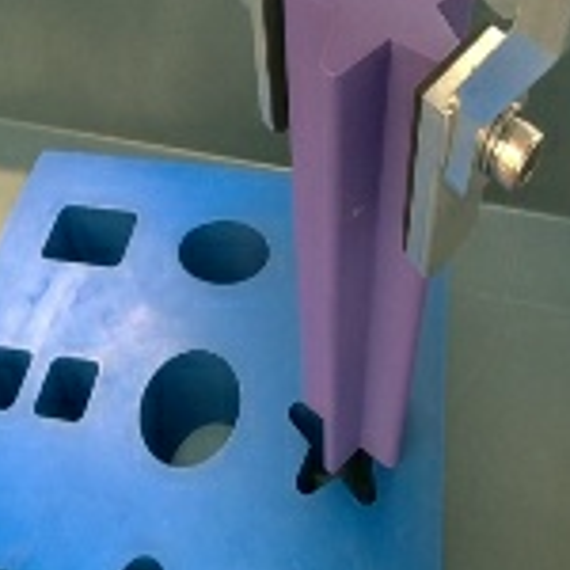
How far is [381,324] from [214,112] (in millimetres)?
246

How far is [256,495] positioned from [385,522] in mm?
51

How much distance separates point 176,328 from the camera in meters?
0.278

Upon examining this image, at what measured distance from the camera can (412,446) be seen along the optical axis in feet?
0.785

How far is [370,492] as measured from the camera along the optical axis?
0.770ft

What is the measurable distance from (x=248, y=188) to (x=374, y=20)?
0.200 m

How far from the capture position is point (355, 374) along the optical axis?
19.2cm

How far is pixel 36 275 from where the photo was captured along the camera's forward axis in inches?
11.86

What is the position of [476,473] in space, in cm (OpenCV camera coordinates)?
(9.4, 6.9, 28.3)

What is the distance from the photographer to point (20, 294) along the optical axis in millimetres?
296

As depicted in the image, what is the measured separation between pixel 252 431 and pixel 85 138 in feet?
0.819

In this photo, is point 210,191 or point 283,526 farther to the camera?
point 210,191

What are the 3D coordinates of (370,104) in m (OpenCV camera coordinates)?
(0.019, -0.029, 0.126)

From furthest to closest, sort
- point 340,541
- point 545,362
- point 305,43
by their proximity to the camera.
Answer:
point 545,362, point 340,541, point 305,43

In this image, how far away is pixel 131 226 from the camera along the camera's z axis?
32.3 centimetres

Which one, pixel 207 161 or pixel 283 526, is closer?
pixel 283 526

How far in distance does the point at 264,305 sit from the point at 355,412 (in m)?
0.085

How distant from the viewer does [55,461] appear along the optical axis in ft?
0.825

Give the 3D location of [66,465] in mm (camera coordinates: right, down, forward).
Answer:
(-89, 55, 250)

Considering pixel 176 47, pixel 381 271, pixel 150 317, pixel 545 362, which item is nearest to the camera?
pixel 381 271

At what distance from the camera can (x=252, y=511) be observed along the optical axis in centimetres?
23.3

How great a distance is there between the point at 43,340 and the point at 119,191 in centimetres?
7.5

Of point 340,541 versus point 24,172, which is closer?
point 340,541
